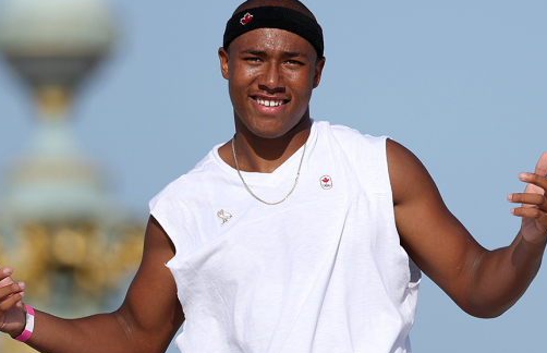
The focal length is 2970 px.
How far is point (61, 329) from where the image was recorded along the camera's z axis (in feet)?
44.1

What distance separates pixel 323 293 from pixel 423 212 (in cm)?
77

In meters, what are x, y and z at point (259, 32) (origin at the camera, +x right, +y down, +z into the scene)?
(-0.06, -0.63, 12.86)

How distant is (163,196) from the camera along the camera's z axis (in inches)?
523

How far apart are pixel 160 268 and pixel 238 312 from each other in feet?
3.25

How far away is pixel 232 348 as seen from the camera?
12.6m

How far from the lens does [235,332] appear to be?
12.5m

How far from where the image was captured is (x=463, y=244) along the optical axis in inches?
500

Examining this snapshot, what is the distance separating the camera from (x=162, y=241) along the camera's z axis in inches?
524

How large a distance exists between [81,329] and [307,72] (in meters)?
1.71

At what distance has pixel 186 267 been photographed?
504 inches

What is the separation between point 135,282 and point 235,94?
1178 mm

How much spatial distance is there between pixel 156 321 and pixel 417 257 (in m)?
1.44

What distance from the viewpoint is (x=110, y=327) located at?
13715 millimetres

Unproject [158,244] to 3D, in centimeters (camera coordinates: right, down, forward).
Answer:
(-52, 31, 1335)

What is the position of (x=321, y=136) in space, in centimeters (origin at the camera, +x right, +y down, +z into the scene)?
(22, -18, 1323)

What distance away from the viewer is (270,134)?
12.9m

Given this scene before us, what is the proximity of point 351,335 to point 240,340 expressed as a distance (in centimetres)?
54
